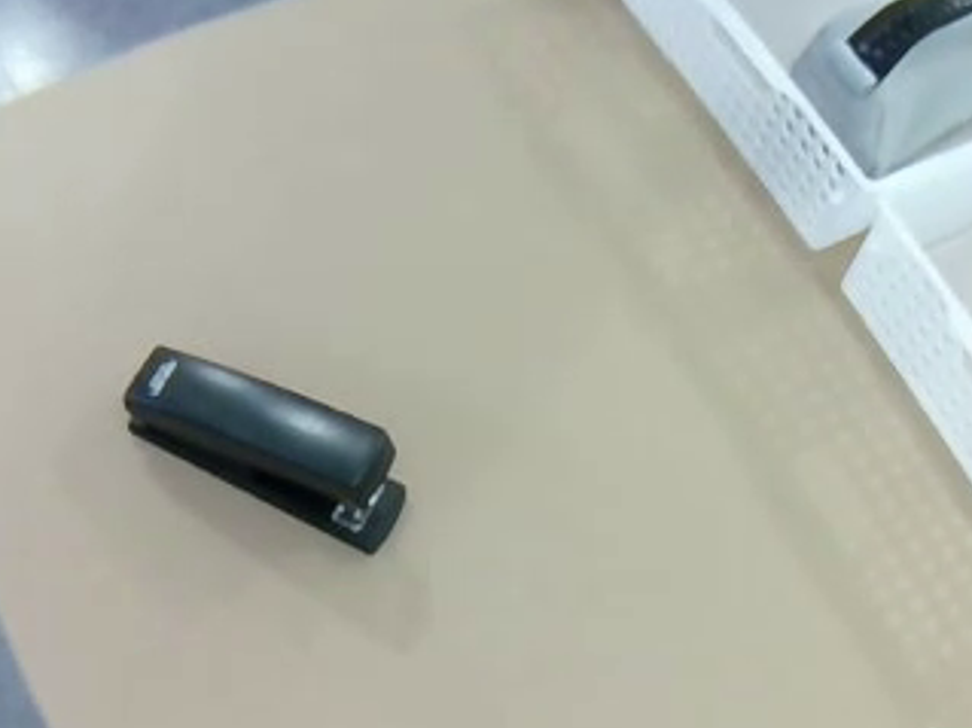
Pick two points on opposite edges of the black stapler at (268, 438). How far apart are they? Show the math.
Physical size ~ 12.1 cm
Opposite edges: (138, 373), (403, 505)
Size in pixels = sqrt((403 - 138)**2 + (505 - 373)**2) = 296 px
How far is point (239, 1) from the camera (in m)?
1.70
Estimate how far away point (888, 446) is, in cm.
51.7
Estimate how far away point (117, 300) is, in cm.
47.6
